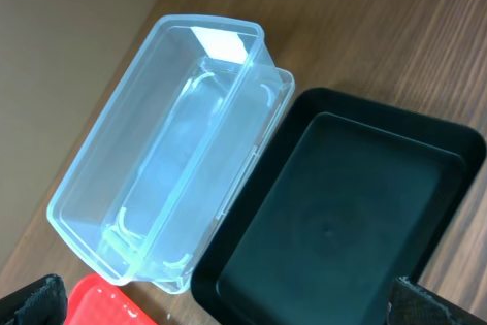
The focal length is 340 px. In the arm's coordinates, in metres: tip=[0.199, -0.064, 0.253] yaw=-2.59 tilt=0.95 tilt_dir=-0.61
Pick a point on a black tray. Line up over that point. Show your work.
Black tray: at (333, 227)
Spot straight below the gripper: (363, 309)
Offset right in the picture ≈ -0.018 m
Offset up in the picture ≈ 0.079 m
Picture right, in the arm's axes = (cos(yaw), sin(yaw)) = (cos(-2.59), sin(-2.59)) = (-0.852, -0.524)
Picture up, in the arm's axes = (-sin(yaw), cos(yaw)) = (0.524, -0.852)
Move = offset right × picture right + offset up × picture up = -0.018 × (-0.852, -0.524) + 0.079 × (0.524, -0.852) = (0.057, -0.058) m
New position = tip + move = (0.199, -0.064) + (0.057, -0.058) = (0.256, -0.122) m
Distance to move = √(0.057² + (-0.058)²) = 0.081 m
Already lined up (within 0.02 m)? 0.081 ≥ 0.02, so no
